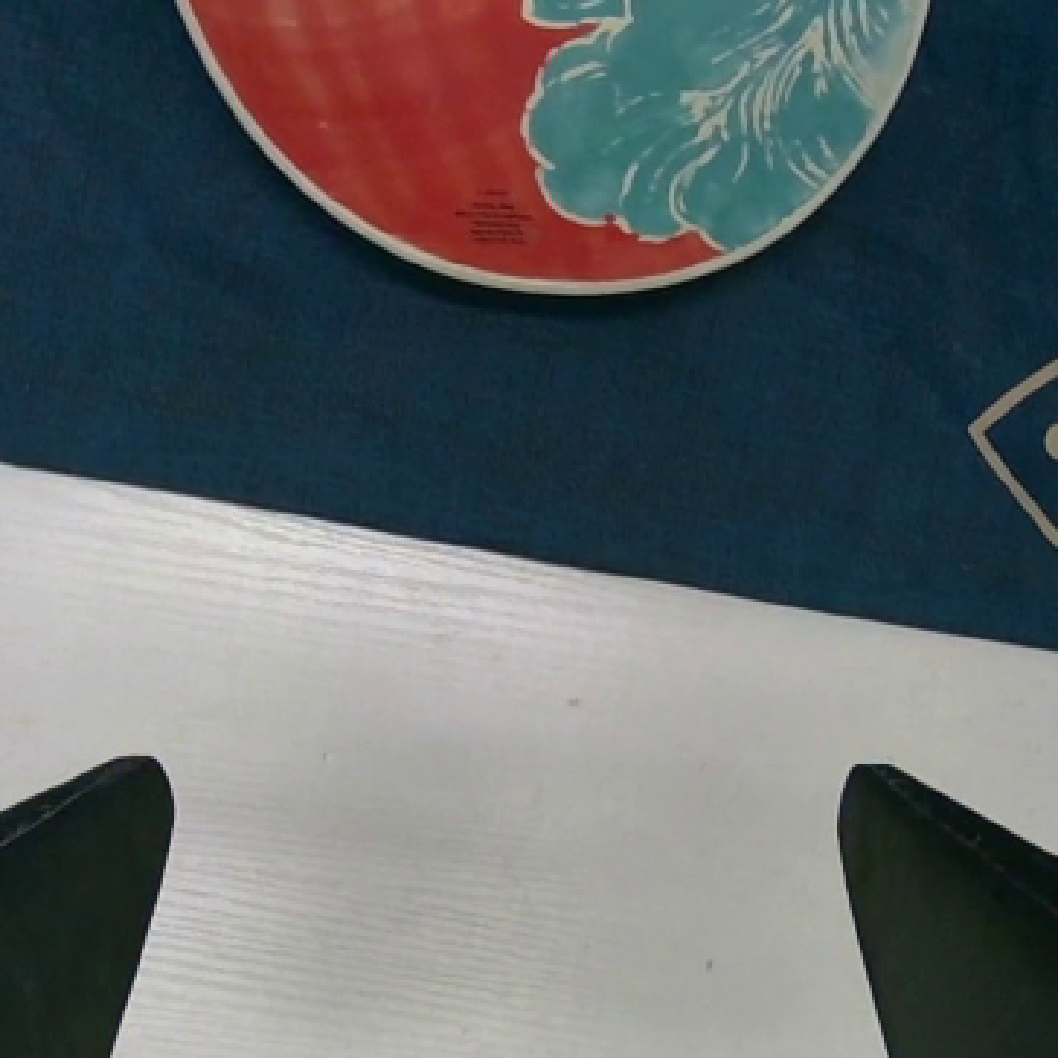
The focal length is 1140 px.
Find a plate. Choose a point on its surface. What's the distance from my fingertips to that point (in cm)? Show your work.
Where the fingertips would meet: pixel (504, 784), depth ≈ 14.9 cm
Plate: pixel (542, 114), depth ≈ 31.9 cm
Ahead = object depth − fingertip depth = 31.9 − 14.9 = 17.0 cm
Right of the fingertips ≈ 0.4 cm
Down from the fingertips ≈ -16.9 cm
Distance = √(ahead² + right² + down²) = √(17.0² + 0.4² + (-16.9)²) = 24.0 cm
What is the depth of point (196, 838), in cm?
32.5
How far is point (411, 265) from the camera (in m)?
0.32
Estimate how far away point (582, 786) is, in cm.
34.1
